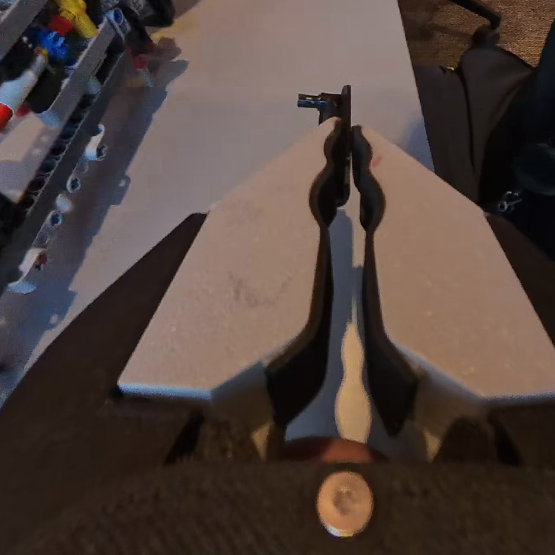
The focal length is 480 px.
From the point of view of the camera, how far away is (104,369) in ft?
0.250

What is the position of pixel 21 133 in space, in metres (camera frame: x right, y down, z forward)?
(-0.126, -0.076, 0.249)

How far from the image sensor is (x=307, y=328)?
0.076 meters

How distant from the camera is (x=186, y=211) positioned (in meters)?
0.225

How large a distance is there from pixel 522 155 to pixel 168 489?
226 millimetres

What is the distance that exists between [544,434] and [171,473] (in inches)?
1.76

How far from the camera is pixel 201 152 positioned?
237 mm

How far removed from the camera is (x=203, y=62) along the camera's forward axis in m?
0.261

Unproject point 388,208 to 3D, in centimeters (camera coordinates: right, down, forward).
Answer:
(2.3, -1.5, 9.4)

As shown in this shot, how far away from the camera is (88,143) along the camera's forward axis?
0.203 meters

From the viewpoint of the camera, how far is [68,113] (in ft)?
0.618

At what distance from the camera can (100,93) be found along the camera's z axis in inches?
7.94

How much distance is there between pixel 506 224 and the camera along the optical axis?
3.50 inches

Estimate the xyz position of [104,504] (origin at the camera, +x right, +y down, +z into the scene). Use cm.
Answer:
(-1.7, 2.2, 6.0)
